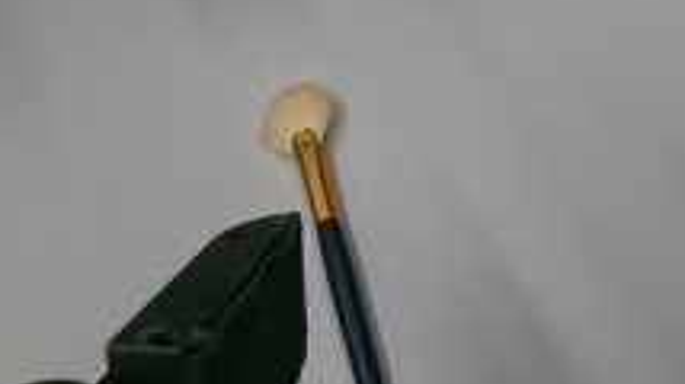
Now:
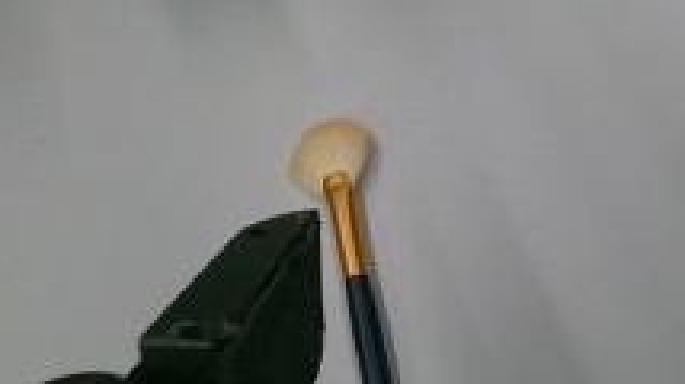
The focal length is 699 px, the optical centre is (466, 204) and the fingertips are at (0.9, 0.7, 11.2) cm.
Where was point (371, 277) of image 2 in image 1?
[344, 227]
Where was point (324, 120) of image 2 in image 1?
[293, 83]
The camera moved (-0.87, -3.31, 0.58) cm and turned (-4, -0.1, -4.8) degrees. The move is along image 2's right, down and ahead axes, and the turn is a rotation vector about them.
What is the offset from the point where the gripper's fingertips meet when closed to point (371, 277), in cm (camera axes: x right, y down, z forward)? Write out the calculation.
In image 1: (344, 227)
Lens distortion: small
With the camera's turn undone = (344, 227) rotated by (4, 0.1, 4.8) degrees = (346, 168)
Disparity in y = 168 − 277 = -109 px
Pixels from centre = 168 − 204 = -36 px
Depth = (focal length × move down − pixels from centre × move ahead) / disparity = (699 × (-3.31) − (-36) × 0.58) / (-109) = (-2313.69 − (-20.88)) / (-109) = -2292.81 / (-109) = 21.0 cm
Right of the camera = (x − centre x) × depth / focal length = (371 − 466) × 21.0 / 699 = -2.9 cm
Down from the camera = (y − centre y) × depth / focal length = (277 − 204) × 21.0 / 699 = 2.2 cm
From the fingertips = (right, down, depth) − fingertips = (-2.9, 2.2, 21.0) − (0.9, 0.7, 11.2) = (-3.8, 1.5, 9.8) cm
Between the fingers? no
